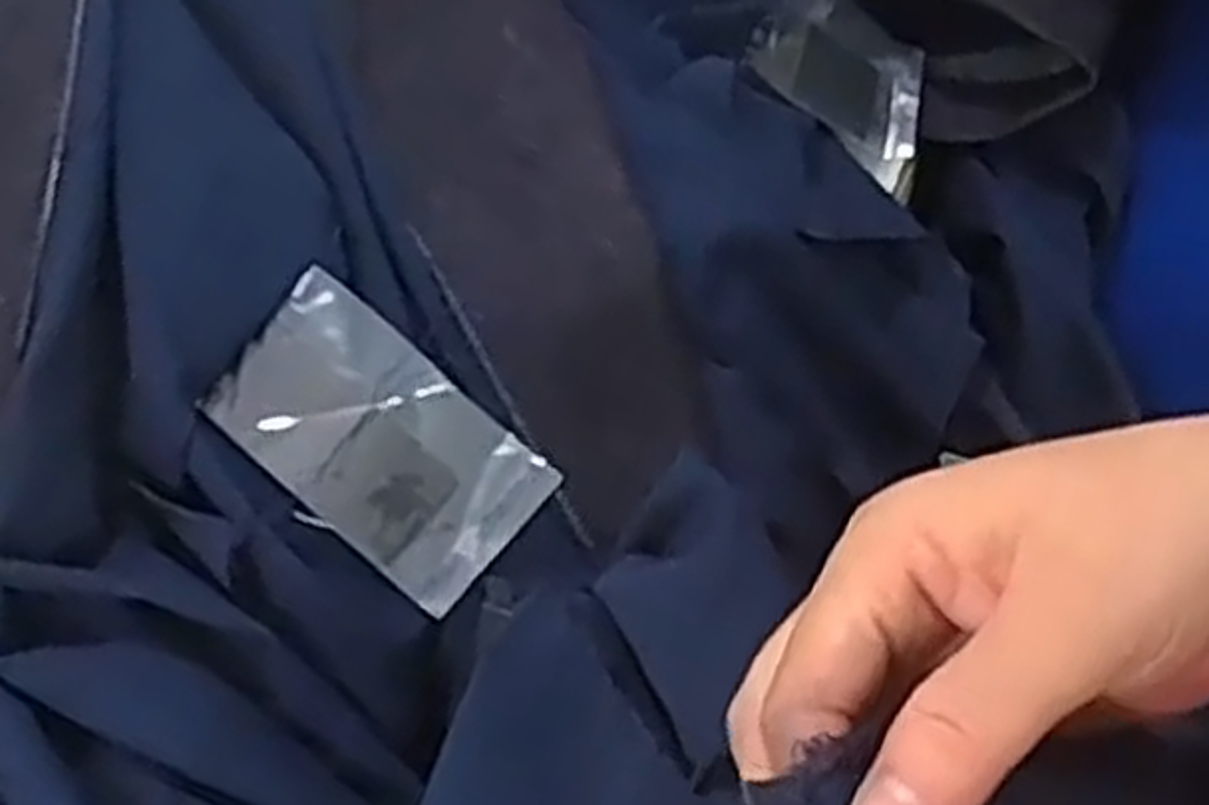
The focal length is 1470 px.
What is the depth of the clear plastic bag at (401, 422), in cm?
41.1
